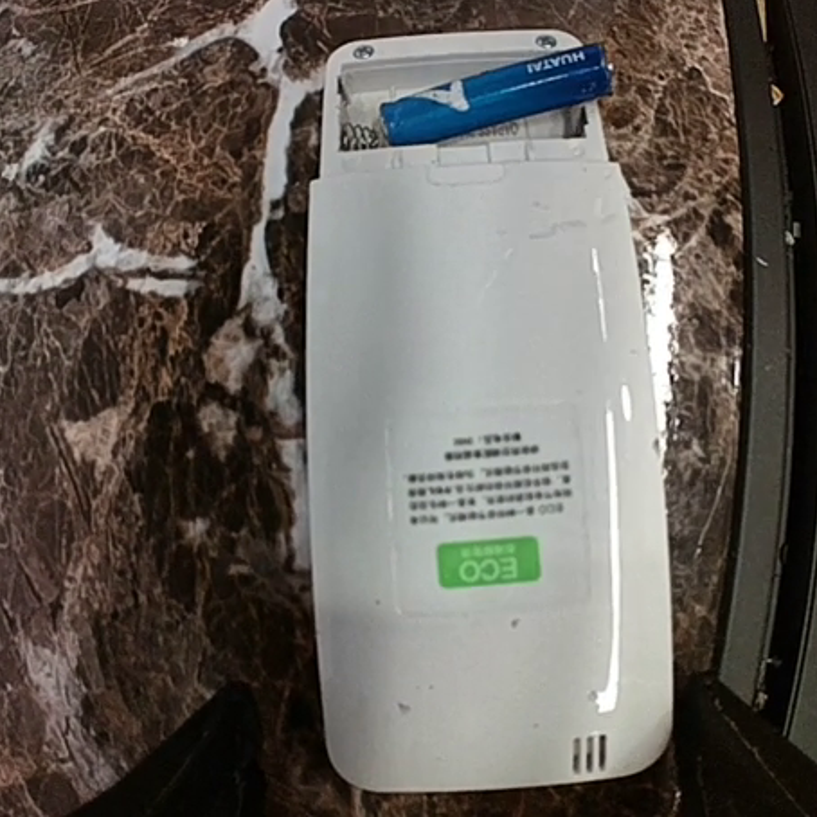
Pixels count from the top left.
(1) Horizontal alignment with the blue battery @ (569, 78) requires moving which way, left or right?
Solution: Right.
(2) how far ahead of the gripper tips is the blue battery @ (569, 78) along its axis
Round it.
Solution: 5 cm.
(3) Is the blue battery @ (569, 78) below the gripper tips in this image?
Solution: No.
